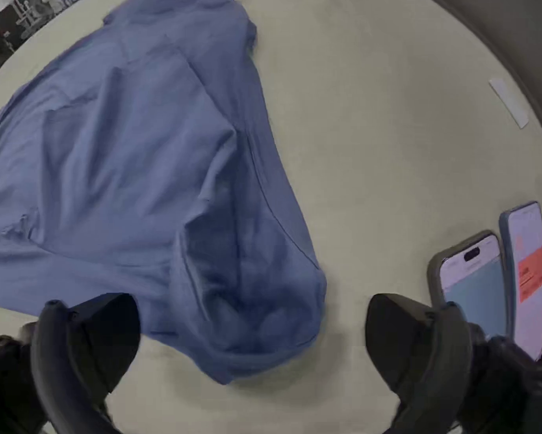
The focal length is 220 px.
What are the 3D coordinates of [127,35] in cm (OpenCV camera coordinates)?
(-19.4, -24.6, 19.2)

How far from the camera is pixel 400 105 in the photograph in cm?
16.2

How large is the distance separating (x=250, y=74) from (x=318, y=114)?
0.11 m

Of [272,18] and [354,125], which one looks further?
[272,18]

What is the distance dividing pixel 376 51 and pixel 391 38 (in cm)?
4.9

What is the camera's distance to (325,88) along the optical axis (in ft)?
0.54

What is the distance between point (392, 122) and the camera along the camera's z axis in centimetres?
16.0

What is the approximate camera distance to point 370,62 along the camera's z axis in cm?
17.0

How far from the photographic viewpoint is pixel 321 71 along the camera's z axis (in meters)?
0.17

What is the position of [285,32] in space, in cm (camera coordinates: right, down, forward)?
(2.0, -19.3, 18.4)

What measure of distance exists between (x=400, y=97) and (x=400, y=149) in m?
0.06

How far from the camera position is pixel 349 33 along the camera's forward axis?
0.598 ft

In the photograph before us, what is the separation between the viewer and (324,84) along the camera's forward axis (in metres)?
0.17

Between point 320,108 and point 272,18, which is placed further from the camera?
point 272,18

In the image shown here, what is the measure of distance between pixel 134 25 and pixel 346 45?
28.9 cm

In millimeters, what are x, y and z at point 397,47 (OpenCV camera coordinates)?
(149, -184, 178)

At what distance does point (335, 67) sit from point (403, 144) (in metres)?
0.09

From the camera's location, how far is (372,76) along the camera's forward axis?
166 millimetres

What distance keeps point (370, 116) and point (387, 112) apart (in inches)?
0.72

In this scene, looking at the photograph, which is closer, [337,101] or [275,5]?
[337,101]

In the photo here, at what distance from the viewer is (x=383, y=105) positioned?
0.530 feet
